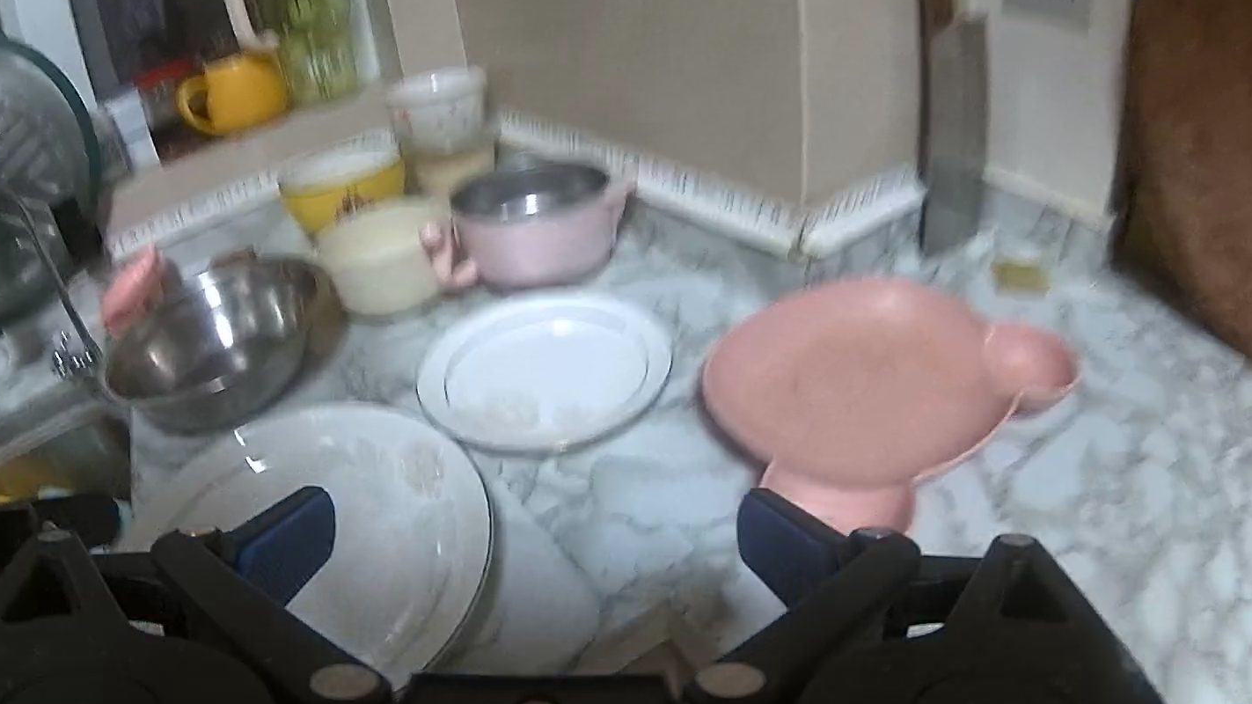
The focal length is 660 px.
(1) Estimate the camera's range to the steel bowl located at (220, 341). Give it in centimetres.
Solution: It's about 49.2 centimetres away.
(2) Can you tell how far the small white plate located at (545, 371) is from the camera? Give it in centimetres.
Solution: Its depth is about 41.8 centimetres.
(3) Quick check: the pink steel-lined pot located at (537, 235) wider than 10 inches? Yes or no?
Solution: no
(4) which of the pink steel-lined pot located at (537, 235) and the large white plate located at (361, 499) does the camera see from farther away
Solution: My answer is the pink steel-lined pot.
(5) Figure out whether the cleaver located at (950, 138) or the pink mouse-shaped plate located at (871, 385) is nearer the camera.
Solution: I'd say the pink mouse-shaped plate.
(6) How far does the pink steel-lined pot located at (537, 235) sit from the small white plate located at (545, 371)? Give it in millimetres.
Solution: 98 millimetres or so.
